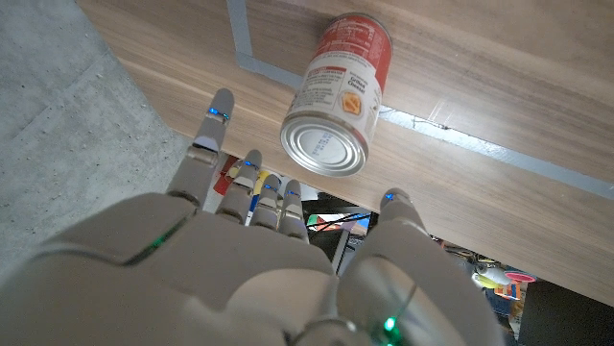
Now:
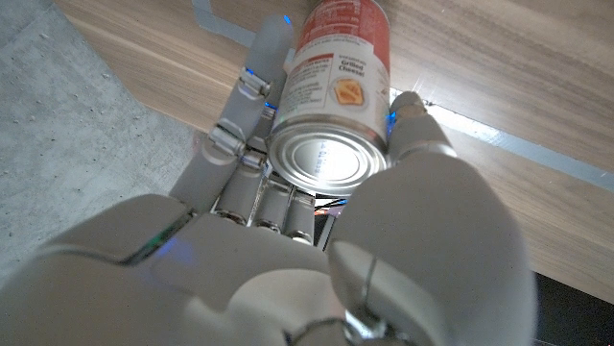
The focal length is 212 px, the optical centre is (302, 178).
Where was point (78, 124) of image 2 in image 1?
[118, 150]
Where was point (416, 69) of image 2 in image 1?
[433, 100]
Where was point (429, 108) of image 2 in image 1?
[444, 131]
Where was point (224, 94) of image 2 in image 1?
[255, 121]
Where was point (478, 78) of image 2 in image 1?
[489, 106]
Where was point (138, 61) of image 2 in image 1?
[176, 94]
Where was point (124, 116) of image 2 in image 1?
[155, 141]
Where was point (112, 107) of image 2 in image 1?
[146, 132]
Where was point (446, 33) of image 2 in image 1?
[460, 71]
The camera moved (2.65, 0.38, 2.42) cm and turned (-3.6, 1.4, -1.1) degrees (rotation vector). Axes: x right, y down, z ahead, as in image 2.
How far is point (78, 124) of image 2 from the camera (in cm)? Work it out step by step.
Match in image 1: (118, 150)
Lens distortion: small
With the camera's turn undone = (118, 150) rotated by (3.6, -1.4, 1.1) degrees = (107, 132)
Disparity in x = 107 − 78 = 29 px
Pixels from centre = 107 − 302 = -195 px
Depth = (focal length × move right − pixels from centre × move ahead) ÷ disparity = (212 × 2.65 − (-195) × 2.42) ÷ 29 = (561.8 − (-471.9)) ÷ 29 = 1033.7 ÷ 29 = 35.6 cm
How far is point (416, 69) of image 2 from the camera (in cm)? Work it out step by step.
Match in image 1: (433, 100)
Lens distortion: small, but non-square pixels can throw off triangulation
Depth by eye ≈ 17.4 cm
